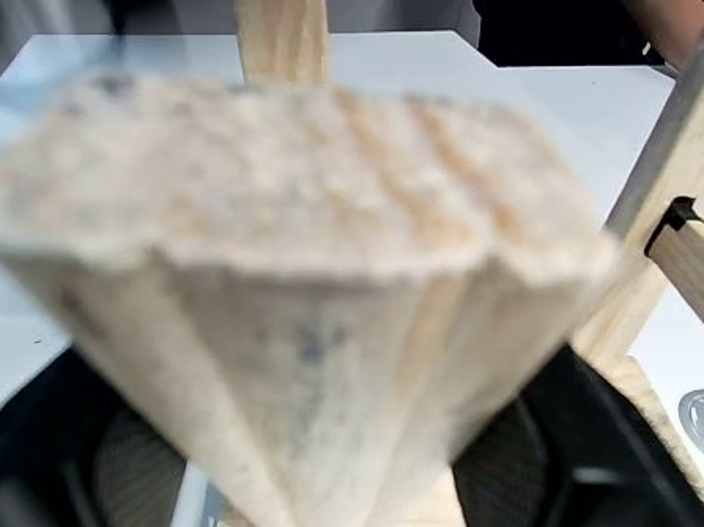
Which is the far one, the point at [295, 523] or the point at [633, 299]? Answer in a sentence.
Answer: Between the point at [295, 523] and the point at [633, 299], the one lying at greater depth is the point at [633, 299].
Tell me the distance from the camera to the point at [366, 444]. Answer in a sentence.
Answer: From the lens, the point at [366, 444] is about 6.5 cm away.
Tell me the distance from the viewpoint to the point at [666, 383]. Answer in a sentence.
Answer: The point at [666, 383] sits 31.8 cm from the camera.
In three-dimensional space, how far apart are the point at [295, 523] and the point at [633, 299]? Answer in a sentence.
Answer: Between the point at [295, 523] and the point at [633, 299], the distance is 18.0 cm.
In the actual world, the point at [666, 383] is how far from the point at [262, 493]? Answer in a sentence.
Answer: Between the point at [666, 383] and the point at [262, 493], the distance is 32.0 cm.
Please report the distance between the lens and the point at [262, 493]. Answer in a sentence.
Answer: The point at [262, 493] has a depth from the camera of 7.7 cm.
